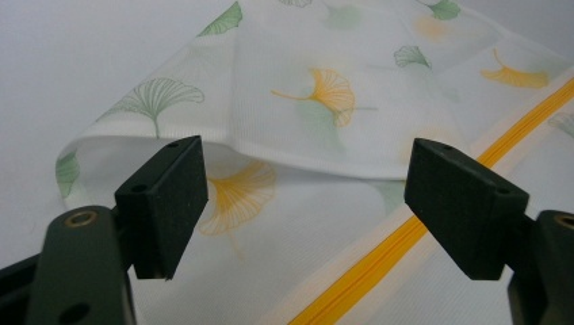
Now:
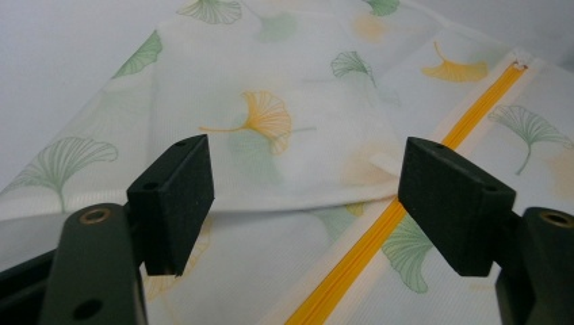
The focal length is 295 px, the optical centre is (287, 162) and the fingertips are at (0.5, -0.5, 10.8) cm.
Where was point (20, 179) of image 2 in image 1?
[120, 106]
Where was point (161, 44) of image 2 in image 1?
[242, 13]
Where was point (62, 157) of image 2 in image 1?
[156, 93]
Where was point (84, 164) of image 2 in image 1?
[175, 101]
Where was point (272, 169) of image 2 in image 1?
[335, 139]
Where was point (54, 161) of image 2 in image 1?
[149, 96]
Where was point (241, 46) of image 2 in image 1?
[310, 28]
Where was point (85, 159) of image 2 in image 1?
[176, 97]
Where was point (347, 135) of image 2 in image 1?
[408, 119]
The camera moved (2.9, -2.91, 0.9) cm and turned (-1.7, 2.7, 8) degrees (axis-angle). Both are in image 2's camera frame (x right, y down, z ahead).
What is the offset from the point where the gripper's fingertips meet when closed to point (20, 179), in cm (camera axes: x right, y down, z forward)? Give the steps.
Match in image 1: (120, 106)
Lens distortion: small
With the camera's turn undone = (120, 106) rotated by (1.7, -2.7, -8) degrees = (93, 121)
Parallax in x = 93 − 20 = 73 px
Pixels from centre = 93 − 287 = -194 px
Depth = (focal length × move right − pixels from centre × move ahead) ÷ parallax = (295 × 2.9 − (-194) × 0.9) ÷ 73 = (855.5 − (-174.6)) ÷ 73 = 1030.1 ÷ 73 = 14.1 cm
Right of the camera = (x − centre x) × depth ÷ focal length = (20 − 287) × 14.1 ÷ 295 = -12.8 cm
Down from the camera = (y − centre y) × depth ÷ focal length = (179 − 162) × 14.1 ÷ 295 = 0.8 cm
From the fingertips = (right, down, depth) − fingertips = (-12.8, 0.8, 14.1) − (0.5, -0.5, 10.8) = (-13.3, 1.3, 3.3) cm
Is that point where the fingertips would close? no
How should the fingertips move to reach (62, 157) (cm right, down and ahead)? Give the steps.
Match in image 1: (156, 93)
Lens distortion: small
With the camera's turn undone = (156, 93) rotated by (1.7, -2.7, -8) degrees = (129, 103)
Parallax in x = 129 − 62 = 67 px
Pixels from centre = 129 − 287 = -158 px
Depth = (focal length × move right − pixels from centre × move ahead) ÷ parallax = (295 × 2.9 − (-158) × 0.9) ÷ 67 = (855.5 − (-142.2)) ÷ 67 = 997.7 ÷ 67 = 14.9 cm
Right of the camera = (x − centre x) × depth ÷ focal length = (62 − 287) × 14.9 ÷ 295 = -11.4 cm
Down from the camera = (y − centre y) × depth ÷ focal length = (157 − 162) × 14.9 ÷ 295 = -0.3 cm
From the fingertips = (right, down, depth) − fingertips = (-11.4, -0.3, 14.9) − (0.5, -0.5, 10.8) = (-11.9, 0.2, 4.1) cm
Is that point where the fingertips would close? no
